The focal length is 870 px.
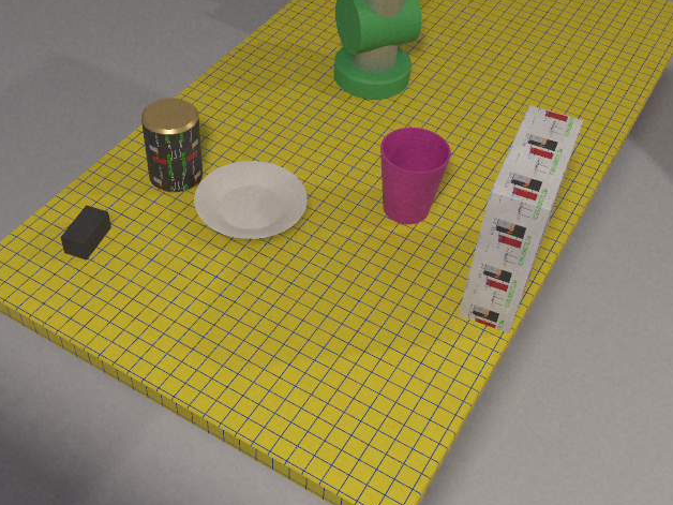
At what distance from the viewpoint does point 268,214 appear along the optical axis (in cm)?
115.3

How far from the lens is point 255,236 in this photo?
1.104m

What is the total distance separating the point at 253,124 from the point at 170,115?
0.192 metres

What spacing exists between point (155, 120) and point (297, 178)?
0.673ft

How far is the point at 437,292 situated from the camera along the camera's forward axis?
1.084 m

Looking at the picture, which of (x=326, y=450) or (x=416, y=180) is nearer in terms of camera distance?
(x=326, y=450)

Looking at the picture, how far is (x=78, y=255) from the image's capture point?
108.2 cm

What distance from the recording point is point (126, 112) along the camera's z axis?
7.623ft

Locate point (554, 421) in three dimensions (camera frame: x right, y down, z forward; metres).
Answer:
(0.434, 0.337, 1.739)

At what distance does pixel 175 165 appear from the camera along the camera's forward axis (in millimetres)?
1136

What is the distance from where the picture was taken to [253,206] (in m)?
1.162

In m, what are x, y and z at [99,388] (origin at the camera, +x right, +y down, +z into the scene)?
(-0.476, 0.273, 1.724)

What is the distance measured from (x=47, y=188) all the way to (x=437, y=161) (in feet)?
4.198

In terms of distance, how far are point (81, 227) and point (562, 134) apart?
0.590 m

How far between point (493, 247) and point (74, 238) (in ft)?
1.671

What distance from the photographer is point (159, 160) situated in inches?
44.57

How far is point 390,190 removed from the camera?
1123 millimetres

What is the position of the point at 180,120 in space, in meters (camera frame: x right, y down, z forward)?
(-0.201, -0.170, 1.110)

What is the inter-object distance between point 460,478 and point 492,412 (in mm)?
169
